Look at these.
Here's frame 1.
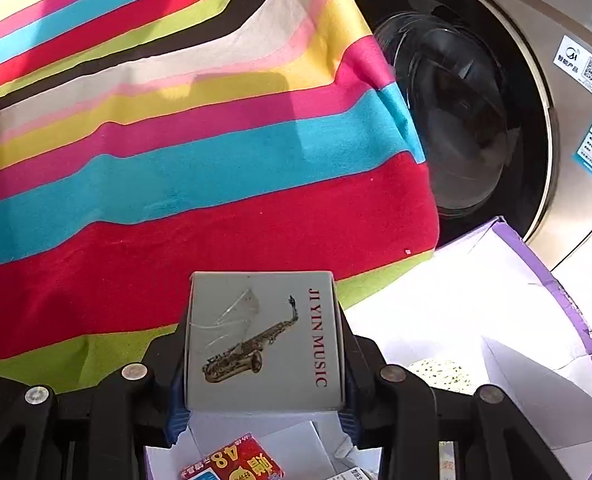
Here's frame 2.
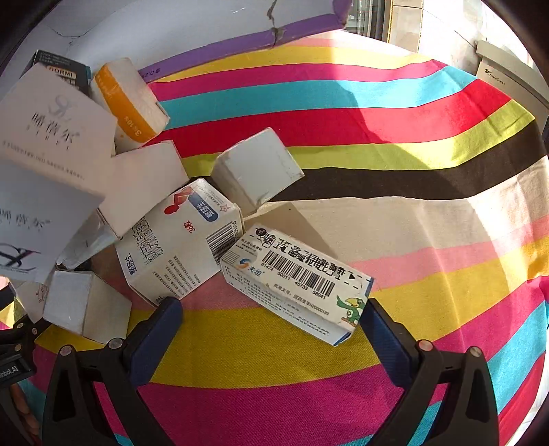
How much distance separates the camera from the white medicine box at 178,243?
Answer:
95 mm.
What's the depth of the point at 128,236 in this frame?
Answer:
99 mm.
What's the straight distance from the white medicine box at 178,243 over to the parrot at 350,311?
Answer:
85 mm.
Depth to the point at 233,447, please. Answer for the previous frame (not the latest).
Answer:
182 mm.
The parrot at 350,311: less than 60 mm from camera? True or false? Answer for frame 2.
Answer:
False.
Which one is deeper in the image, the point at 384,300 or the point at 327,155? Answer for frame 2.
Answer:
The point at 327,155.
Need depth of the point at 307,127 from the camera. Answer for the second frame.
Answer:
199 mm.
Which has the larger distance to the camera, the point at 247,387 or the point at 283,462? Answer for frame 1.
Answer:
The point at 283,462.
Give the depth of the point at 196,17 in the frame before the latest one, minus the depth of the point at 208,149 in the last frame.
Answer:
143 mm.
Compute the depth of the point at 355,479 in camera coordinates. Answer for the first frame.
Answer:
192 mm.
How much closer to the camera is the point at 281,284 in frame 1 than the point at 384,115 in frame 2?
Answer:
100 mm.
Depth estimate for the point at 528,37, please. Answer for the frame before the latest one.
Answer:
252 mm.
